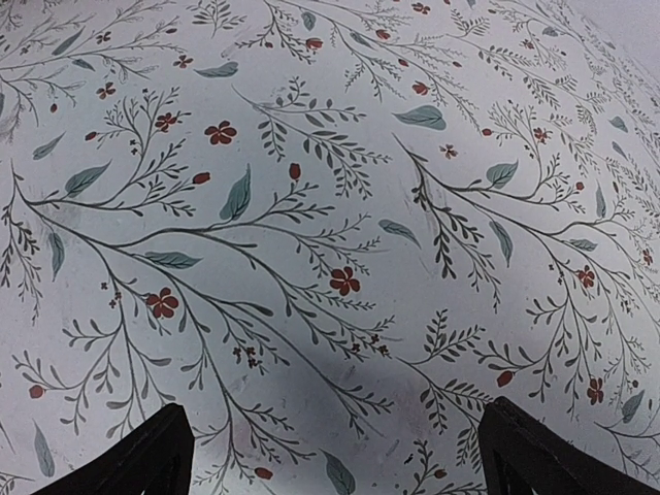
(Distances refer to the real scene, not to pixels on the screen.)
> Say how far point (x=560, y=386) is from point (x=343, y=182).
17.4 cm
> Say how far point (x=595, y=195) is from point (x=489, y=184).
10.3 cm
> Say how far point (x=453, y=110) is from point (x=401, y=461).
20.7 cm
> Compute the depth of point (x=401, y=461) in camera coordinates.
14.5 cm
